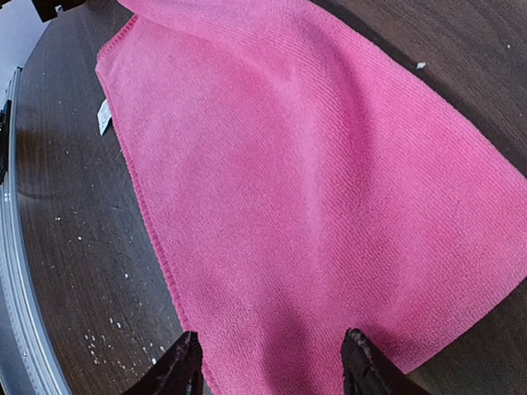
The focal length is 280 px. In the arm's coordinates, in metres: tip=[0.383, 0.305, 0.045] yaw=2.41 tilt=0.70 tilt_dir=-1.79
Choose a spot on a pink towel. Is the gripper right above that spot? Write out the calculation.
Pink towel: pixel (321, 199)
Going straight down, the gripper lands at: (286, 333)
Error right in the picture ≈ 0.017 m
Error up in the picture ≈ 0.054 m
Picture right, in the arm's axes = (cos(yaw), sin(yaw)) = (cos(2.41), sin(2.41)) = (-0.744, 0.668)
Picture up, in the arm's axes = (-sin(yaw), cos(yaw)) = (-0.668, -0.744)
Move = error right × picture right + error up × picture up = 0.017 × (-0.744, 0.668) + 0.054 × (-0.668, -0.744) = (-0.049, -0.029) m
Goal = tip + move = (0.383, 0.305) + (-0.049, -0.029) = (0.334, 0.276) m
Distance to move = √((-0.049)² + (-0.029)²) = 0.057 m
Lined up (within 0.02 m)? 0.057 ≥ 0.02, so no
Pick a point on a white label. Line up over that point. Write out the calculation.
White label: pixel (103, 115)
Going straight down, the gripper lands at: (286, 333)
Error right in the picture ≈ -0.155 m
Error up in the picture ≈ 0.140 m
Picture right, in the arm's axes = (cos(yaw), sin(yaw)) = (cos(2.41), sin(2.41)) = (-0.744, 0.668)
Picture up, in the arm's axes = (-sin(yaw), cos(yaw)) = (-0.668, -0.744)
Move = error right × picture right + error up × picture up = -0.155 × (-0.744, 0.668) + 0.140 × (-0.668, -0.744) = (0.022, -0.208) m
Goal = tip + move = (0.383, 0.305) + (0.022, -0.208) = (0.405, 0.097) m
Distance to move = √(0.022² + (-0.208)²) = 0.209 m
Already lined up (within 0.02 m)? 0.209 ≥ 0.02, so no
